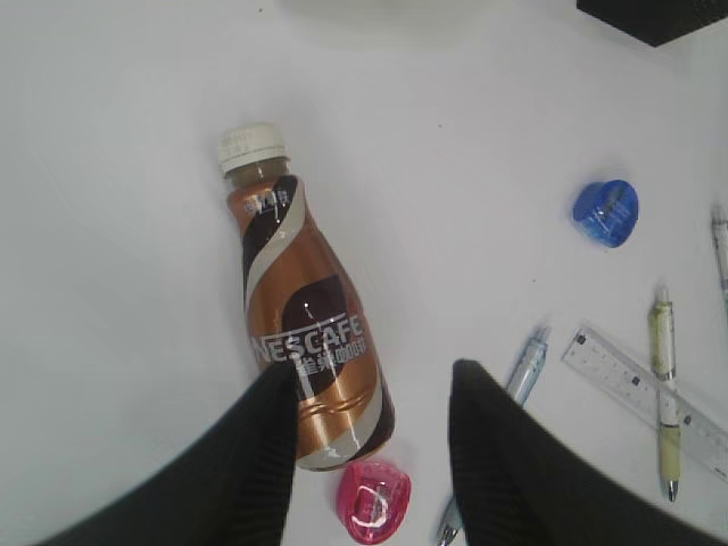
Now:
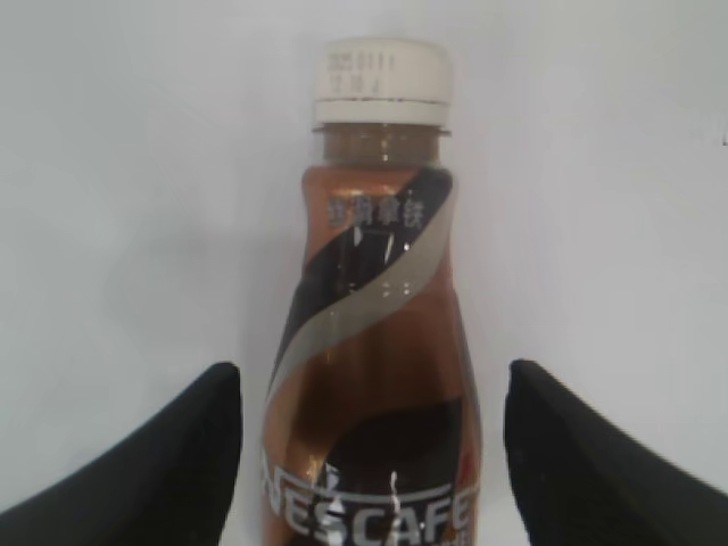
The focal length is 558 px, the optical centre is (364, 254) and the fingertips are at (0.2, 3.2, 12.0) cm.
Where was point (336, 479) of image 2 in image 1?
[289, 325]
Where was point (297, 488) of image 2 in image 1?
[273, 339]
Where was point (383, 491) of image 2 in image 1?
[313, 322]
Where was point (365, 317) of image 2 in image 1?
[277, 250]
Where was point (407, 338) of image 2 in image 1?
[300, 253]
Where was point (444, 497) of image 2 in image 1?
[344, 319]
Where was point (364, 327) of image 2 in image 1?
[278, 255]
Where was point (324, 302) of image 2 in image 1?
[256, 252]
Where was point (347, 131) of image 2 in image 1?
[240, 171]
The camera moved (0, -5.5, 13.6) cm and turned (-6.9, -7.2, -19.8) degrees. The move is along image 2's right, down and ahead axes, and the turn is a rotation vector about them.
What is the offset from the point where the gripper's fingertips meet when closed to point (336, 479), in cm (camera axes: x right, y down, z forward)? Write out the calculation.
Same point in image 1: (289, 325)
Lens distortion: small
Corrected for the turn = (289, 325) rotated by (6.9, 7.2, 19.8) degrees = (351, 241)
Parallax in y = 241 - 479 = -238 px
Pixels from centre = 241 - 254 = -13 px
Depth = (focal length * move down - pixels from centre * move ahead) / parallax = (558 * (-5.5) - (-13) * 13.6) / (-238) = (-3069 - (-176.8)) / (-238) = -2892.2 / (-238) = 12.2 cm
Right of the camera = (x - centre x) * depth / focal length = (336 - 364) * 12.2 / 558 = -0.6 cm
Down from the camera = (y - centre y) * depth / focal length = (479 - 254) * 12.2 / 558 = 4.9 cm
From the fingertips = (right, down, depth) - fingertips = (-0.6, 4.9, 12.2) - (0.2, 3.2, 12.0) = (-0.8, 1.7, 0.2) cm
Between the fingers? maybe
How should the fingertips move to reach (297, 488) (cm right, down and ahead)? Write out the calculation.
Same point in image 1: (273, 339)
Lens distortion: small
Corrected for the turn = (273, 339) rotated by (6.9, 7.2, 19.8) degrees = (332, 249)
Parallax in y = 249 - 488 = -239 px
Pixels from centre = 249 - 254 = -5 px
Depth = (focal length * move down - pixels from centre * move ahead) / parallax = (558 * (-5.5) - (-5) * 13.6) / (-239) = (-3069 - (-68)) / (-239) = -3001 / (-239) = 12.6 cm
Right of the camera = (x - centre x) * depth / focal length = (297 - 364) * 12.6 / 558 = -1.5 cm
Down from the camera = (y - centre y) * depth / focal length = (488 - 254) * 12.6 / 558 = 5.3 cm
From the fingertips = (right, down, depth) - fingertips = (-1.5, 5.3, 12.6) - (0.2, 3.2, 12.0) = (-1.7, 2.1, 0.6) cm
Between the fingers? no
